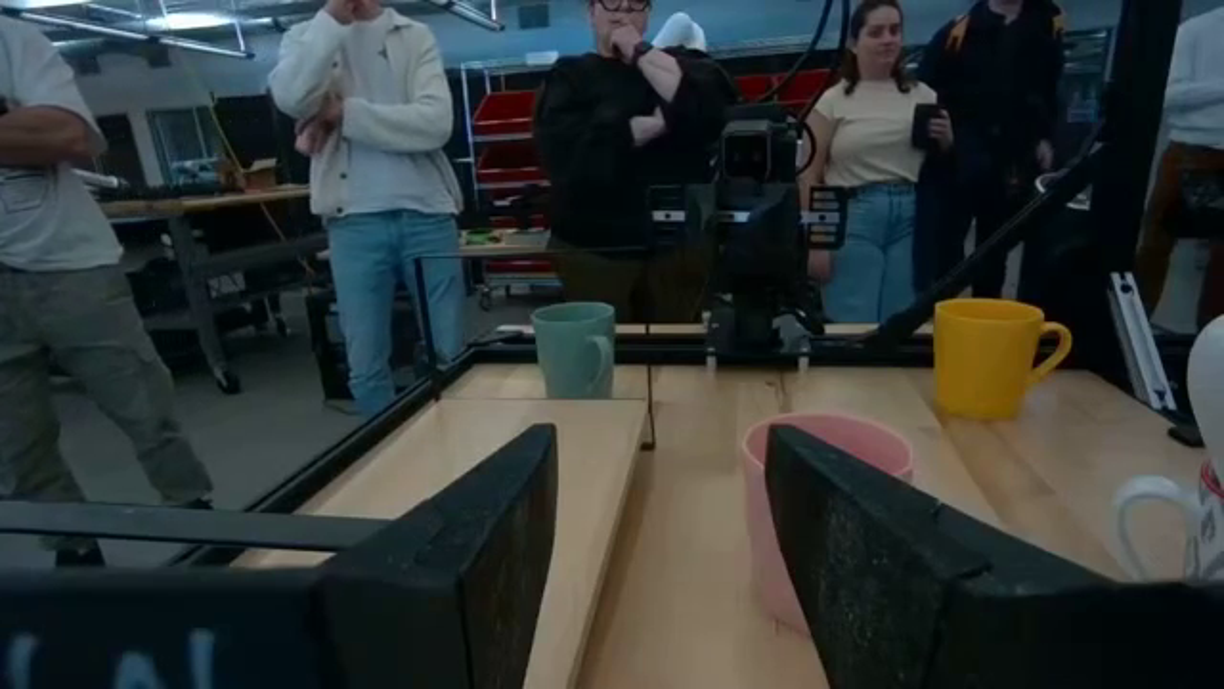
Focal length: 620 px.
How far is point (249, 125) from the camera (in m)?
4.11
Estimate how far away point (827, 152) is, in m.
1.99
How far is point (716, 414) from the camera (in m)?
0.59
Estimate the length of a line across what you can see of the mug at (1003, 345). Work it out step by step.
Actual span ≈ 12.0 cm
Edges: (1003, 301), (1003, 418)
Span in pixels = 418 − 301 = 117 px
